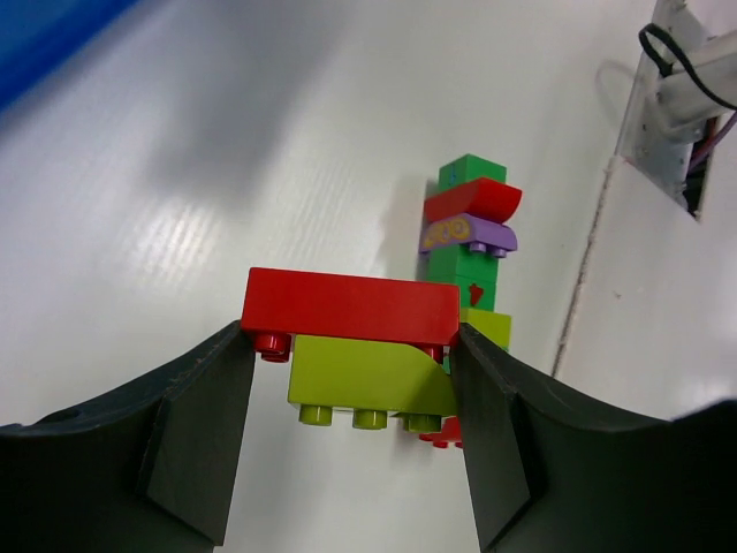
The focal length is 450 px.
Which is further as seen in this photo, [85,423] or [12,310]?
[12,310]

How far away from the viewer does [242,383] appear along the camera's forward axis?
0.432 ft

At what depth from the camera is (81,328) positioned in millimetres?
222

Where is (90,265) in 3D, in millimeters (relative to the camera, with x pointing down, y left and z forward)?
(-6, 142, 226)

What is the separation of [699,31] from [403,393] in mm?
572

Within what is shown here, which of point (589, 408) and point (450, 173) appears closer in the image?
point (589, 408)

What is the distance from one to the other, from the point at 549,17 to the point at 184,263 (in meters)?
0.363

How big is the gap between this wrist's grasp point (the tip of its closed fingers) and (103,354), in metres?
0.151

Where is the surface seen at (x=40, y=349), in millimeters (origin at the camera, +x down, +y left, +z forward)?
(35, 159, 214)

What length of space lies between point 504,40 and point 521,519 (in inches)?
14.73

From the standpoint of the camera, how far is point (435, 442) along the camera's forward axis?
0.896 feet

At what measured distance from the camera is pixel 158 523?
0.264ft

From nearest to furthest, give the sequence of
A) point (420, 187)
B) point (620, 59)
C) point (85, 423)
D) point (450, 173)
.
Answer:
point (85, 423) → point (450, 173) → point (420, 187) → point (620, 59)

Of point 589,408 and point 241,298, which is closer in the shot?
point 589,408

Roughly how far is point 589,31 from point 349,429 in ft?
1.322

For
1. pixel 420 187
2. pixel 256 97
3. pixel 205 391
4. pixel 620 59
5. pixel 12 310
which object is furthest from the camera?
pixel 620 59

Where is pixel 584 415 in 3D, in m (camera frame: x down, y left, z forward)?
(0.022, -0.034, 0.072)

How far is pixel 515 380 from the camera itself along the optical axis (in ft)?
0.305

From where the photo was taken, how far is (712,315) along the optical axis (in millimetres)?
451

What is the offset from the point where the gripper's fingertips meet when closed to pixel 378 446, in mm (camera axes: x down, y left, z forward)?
(90, -10, 139)

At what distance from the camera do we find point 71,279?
0.727ft

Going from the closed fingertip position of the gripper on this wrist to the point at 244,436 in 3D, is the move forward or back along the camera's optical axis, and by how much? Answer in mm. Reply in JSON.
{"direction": "forward", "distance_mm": 103}

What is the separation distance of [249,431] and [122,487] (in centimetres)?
19.5

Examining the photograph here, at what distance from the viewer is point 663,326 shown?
16.36 inches

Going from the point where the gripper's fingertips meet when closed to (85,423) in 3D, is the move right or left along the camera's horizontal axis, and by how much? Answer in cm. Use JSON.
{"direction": "left", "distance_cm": 3.8}

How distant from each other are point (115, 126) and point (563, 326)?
34.0 centimetres

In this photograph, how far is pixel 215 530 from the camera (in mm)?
110
